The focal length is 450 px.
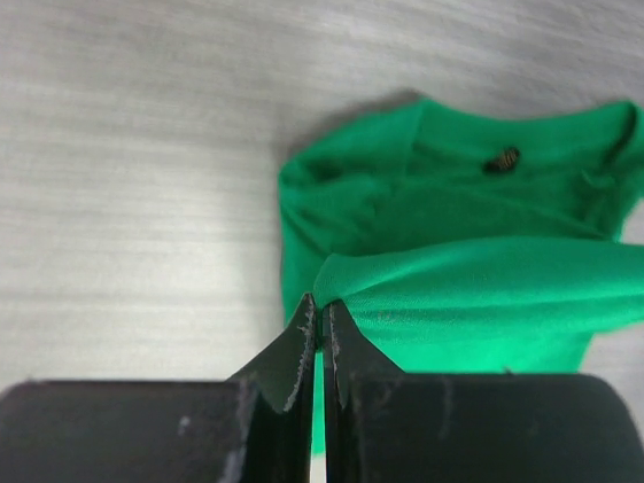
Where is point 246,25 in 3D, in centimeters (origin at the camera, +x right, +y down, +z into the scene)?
(-3.1, -8.8, 18.4)

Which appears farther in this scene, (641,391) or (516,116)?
(641,391)

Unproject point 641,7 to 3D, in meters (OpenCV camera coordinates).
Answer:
(0.161, -0.118, 0.222)

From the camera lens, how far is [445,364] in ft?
0.96

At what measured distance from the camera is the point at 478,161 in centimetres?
23.8

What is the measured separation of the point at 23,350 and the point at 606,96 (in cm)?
34.1

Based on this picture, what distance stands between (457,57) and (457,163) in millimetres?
52

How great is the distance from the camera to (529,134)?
0.785ft

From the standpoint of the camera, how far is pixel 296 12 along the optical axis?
0.19 m

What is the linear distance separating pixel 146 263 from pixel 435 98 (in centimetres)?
16.5

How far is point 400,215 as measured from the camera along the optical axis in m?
0.24

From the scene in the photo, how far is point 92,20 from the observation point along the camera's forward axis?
171 mm

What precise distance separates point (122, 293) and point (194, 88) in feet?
0.36

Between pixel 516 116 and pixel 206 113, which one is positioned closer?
pixel 206 113

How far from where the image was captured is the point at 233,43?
0.612ft

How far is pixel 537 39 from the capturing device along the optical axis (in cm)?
21.7

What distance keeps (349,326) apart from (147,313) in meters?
0.17

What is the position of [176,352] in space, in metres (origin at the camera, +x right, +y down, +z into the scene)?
(-0.084, 0.064, 0.259)

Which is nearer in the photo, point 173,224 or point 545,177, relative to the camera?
point 173,224

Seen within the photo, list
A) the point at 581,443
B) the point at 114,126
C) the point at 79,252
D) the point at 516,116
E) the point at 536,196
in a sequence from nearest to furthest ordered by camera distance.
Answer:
the point at 581,443
the point at 114,126
the point at 79,252
the point at 516,116
the point at 536,196

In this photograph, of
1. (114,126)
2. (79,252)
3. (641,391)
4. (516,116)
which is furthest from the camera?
(641,391)

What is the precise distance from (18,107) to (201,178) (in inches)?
2.95

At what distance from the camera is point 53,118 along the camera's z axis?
0.18 m
